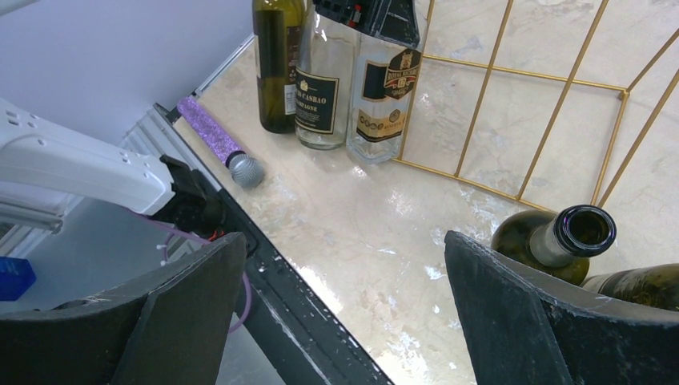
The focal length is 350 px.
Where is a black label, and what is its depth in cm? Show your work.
Pixel: (317, 87)
Edge pixels: (312, 130), (318, 76)
Span in the image = √((318 - 312)² + (130 - 76)²) = 54 px
True span ≈ 7.4 cm
Depth = focal length · true span / span in the image = 350 · 7.4 / 54 = 48.0 cm
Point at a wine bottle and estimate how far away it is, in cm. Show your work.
Pixel: (328, 38)
Edge pixels: (297, 72), (351, 79)
Span in the image = √((351 - 297)² + (79 - 72)²) = 54 px
True span ≈ 7.3 cm
Depth = focal length · true span / span in the image = 350 · 7.3 / 54 = 47.3 cm
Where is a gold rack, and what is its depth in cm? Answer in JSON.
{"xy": [569, 80], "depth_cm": 49.6}
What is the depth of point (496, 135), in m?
0.505
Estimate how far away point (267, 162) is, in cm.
59.9
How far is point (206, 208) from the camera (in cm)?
52.1
